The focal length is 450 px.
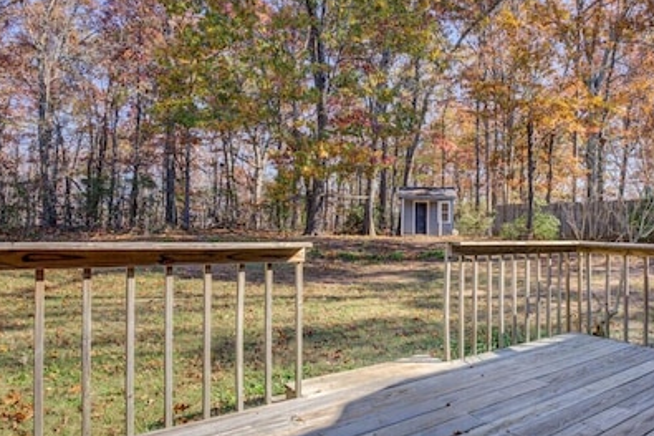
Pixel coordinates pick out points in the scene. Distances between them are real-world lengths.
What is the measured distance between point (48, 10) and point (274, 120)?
35.4 ft

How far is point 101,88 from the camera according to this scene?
57.7 ft

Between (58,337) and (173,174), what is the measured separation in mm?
11515

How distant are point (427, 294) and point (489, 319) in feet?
11.5

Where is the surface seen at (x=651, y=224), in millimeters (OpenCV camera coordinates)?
(4671, 99, 5829)

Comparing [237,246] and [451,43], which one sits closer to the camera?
[237,246]

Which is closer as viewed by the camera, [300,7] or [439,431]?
[439,431]

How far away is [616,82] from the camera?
12229mm

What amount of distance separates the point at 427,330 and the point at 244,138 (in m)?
14.9

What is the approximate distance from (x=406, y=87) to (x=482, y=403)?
484 inches

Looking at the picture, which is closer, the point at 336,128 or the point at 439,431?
the point at 439,431

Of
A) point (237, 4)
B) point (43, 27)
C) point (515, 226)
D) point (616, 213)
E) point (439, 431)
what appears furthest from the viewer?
point (43, 27)

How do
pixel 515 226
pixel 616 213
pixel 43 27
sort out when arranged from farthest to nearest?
pixel 43 27 → pixel 515 226 → pixel 616 213

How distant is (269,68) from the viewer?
8.28m

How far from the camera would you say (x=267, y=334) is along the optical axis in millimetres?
2465

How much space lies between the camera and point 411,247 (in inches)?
397

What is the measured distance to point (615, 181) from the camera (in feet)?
46.8

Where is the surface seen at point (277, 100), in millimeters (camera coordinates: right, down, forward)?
(-837, -2169, 8592)

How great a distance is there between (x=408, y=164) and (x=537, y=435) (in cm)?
1431

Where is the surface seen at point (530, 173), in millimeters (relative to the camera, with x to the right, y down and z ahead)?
(4546, -995, 9438)

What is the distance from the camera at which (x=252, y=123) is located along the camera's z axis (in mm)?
8710

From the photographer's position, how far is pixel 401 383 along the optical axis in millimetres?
2741

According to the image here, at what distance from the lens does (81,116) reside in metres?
18.0
